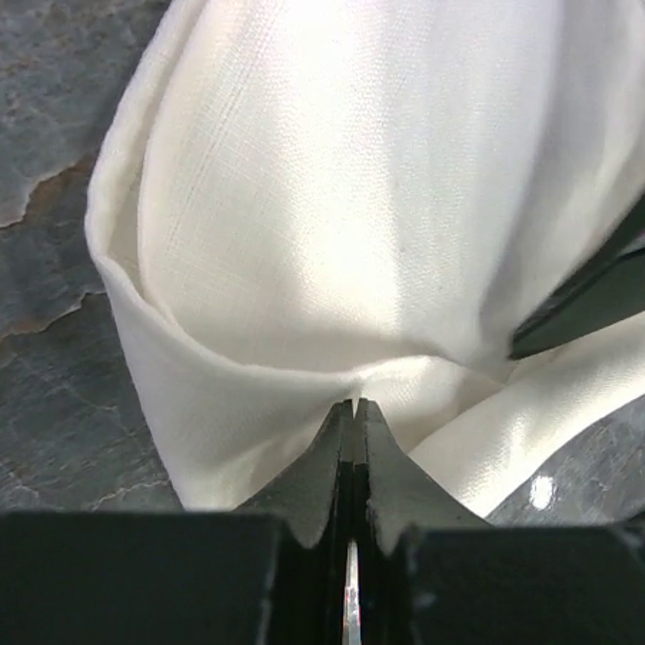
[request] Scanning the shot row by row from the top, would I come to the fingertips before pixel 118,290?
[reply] no
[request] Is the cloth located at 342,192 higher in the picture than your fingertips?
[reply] yes
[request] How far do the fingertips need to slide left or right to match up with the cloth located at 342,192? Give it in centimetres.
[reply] 0.3 centimeters to the left
